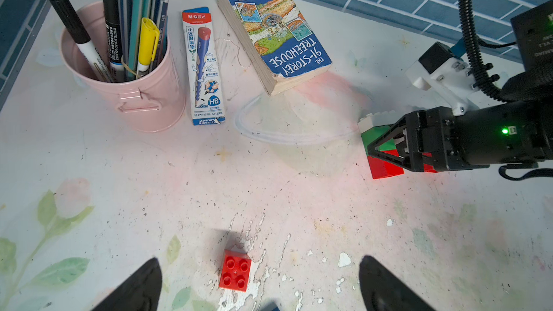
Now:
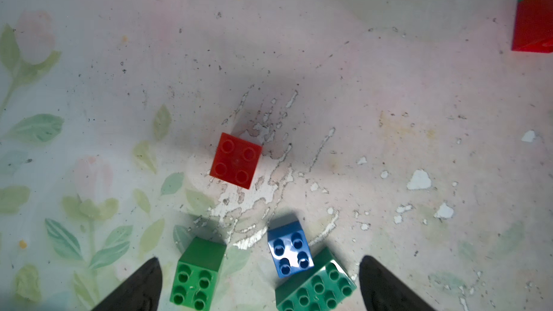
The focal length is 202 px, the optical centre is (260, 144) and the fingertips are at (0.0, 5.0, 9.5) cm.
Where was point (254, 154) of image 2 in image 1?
[247, 265]
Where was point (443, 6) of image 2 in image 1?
[332, 158]
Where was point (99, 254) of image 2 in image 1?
out of view
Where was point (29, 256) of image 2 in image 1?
out of view
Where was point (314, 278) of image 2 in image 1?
out of view
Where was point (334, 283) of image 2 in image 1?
out of view
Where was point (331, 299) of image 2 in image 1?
out of view
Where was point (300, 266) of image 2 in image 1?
out of view
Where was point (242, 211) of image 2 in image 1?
[237, 309]
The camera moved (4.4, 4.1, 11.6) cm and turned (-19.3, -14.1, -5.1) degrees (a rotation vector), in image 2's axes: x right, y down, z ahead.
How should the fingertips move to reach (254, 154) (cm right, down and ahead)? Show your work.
Match in image 1: (247, 265)
Lens distortion: small, but non-square pixels can throw off triangulation
Estimated depth ≈ 14.6 cm
Right of the camera = (x − centre x) × depth ÷ focal length = (254 − 260) × 14.6 ÷ 202 = -0.4 cm
Down from the camera = (y − centre y) × depth ÷ focal length = (154 − 144) × 14.6 ÷ 202 = 0.7 cm
From the fingertips = (right, down, depth) − fingertips = (-0.4, 0.7, 14.6) − (0.0, 5.0, 9.5) = (-0.4, -4.3, 5.1) cm
Between the fingers? no
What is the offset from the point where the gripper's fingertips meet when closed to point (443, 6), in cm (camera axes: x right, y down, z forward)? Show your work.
Match in image 1: (332, 158)
Lens distortion: small, but non-square pixels can throw off triangulation
Estimated depth ≈ 17.6 cm
Right of the camera ≈ 16.0 cm
Down from the camera ≈ -11.3 cm
From the fingertips = (right, down, depth) − fingertips = (16.0, -11.3, 17.6) − (0.0, 5.0, 9.5) = (16.0, -16.3, 8.1) cm
Between the fingers? no
